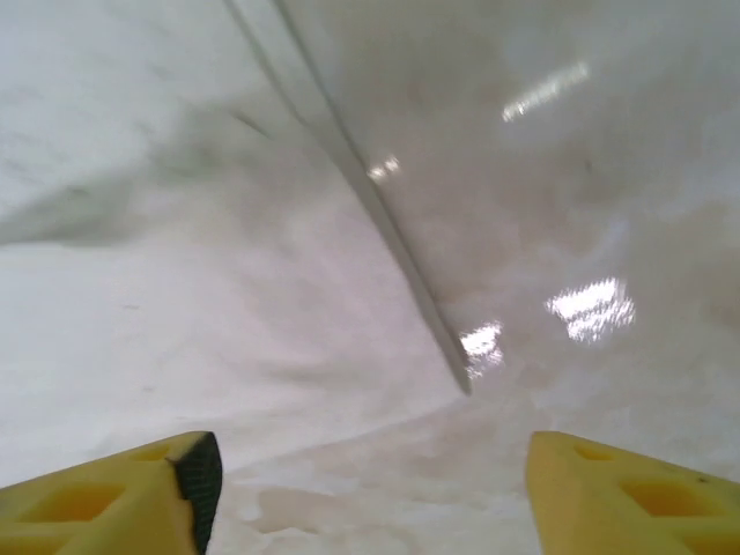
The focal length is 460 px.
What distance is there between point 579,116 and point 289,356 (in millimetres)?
126

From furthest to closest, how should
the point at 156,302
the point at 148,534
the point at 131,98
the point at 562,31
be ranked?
the point at 156,302
the point at 131,98
the point at 562,31
the point at 148,534

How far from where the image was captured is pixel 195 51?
0.462 feet

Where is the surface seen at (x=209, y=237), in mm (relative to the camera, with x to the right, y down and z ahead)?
(-57, -16, 161)

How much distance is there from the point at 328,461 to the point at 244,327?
0.07m

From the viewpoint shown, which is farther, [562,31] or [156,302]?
[156,302]

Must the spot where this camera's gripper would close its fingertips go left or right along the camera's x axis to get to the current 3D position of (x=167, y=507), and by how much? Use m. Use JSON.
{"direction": "left", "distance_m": 0.033}

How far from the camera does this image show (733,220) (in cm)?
13.3

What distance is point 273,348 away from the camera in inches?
6.81

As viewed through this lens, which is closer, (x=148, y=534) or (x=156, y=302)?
(x=148, y=534)

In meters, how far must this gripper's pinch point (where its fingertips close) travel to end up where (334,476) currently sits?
0.11

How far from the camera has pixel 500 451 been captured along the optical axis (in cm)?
17.2

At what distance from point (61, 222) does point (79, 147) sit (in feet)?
0.10

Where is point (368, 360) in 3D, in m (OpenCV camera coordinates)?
(-0.001, 0.029, 0.168)

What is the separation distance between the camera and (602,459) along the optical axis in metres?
0.08

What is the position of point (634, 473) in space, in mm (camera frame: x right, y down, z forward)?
(42, 30, 71)

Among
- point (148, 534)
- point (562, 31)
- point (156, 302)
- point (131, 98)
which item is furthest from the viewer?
point (156, 302)

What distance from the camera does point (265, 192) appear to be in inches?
6.02

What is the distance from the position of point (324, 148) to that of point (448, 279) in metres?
0.06

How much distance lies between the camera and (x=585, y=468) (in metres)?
0.07

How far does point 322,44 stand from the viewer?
13.5cm

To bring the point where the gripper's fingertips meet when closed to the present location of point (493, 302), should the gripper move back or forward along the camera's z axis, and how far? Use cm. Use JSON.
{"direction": "forward", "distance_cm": 6.0}

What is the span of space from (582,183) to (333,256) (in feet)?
0.27

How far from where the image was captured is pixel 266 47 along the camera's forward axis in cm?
13.7

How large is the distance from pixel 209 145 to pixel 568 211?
11.7 cm

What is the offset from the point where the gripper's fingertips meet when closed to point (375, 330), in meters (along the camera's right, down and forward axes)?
(0.001, -0.018, 0.070)

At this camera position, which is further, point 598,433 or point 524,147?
point 598,433
